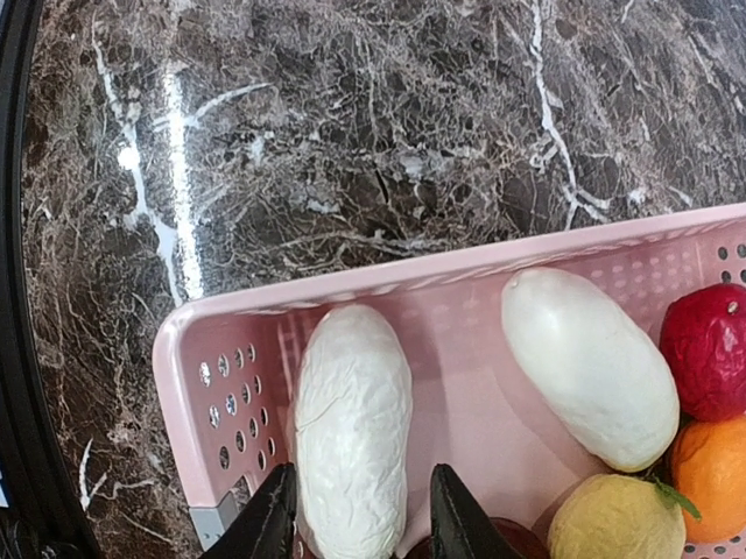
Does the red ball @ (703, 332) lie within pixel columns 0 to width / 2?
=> No.
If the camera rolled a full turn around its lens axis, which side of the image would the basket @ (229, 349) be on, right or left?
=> Left.
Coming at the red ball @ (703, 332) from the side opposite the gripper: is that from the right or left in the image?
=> Right.
